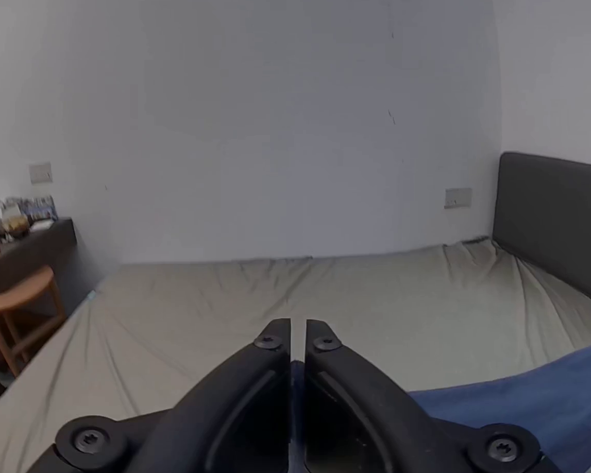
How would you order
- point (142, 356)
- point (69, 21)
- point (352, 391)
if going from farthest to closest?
1. point (69, 21)
2. point (142, 356)
3. point (352, 391)

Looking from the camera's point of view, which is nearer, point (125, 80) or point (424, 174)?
point (125, 80)

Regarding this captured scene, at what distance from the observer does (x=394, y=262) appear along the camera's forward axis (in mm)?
1313

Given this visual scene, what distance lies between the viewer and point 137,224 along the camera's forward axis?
1.287 metres

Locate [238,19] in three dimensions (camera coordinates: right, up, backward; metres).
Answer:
(-0.254, 0.915, -1.006)

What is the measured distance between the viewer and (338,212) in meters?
1.338

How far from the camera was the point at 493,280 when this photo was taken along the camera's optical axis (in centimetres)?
104.3

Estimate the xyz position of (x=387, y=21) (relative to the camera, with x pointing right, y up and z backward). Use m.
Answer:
(0.421, 0.965, -1.046)

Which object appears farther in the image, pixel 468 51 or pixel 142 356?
pixel 468 51

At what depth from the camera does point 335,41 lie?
107.1cm

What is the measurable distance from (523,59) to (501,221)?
33.67 inches

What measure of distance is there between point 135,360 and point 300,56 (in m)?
1.280

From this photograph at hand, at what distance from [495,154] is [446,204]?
41.1 cm

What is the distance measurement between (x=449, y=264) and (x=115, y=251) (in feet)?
5.314

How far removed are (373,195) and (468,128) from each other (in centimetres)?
62.2

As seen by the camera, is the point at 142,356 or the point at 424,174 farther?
the point at 424,174

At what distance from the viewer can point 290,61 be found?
3.577 ft

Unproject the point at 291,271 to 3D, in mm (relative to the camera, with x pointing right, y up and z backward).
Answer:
(-18, -152, -1278)

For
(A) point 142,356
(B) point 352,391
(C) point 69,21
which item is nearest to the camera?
(B) point 352,391

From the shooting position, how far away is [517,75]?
103.8cm

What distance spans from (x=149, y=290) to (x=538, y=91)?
76.82 inches

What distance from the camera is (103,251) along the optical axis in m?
1.321

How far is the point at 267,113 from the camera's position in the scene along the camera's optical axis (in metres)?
1.164
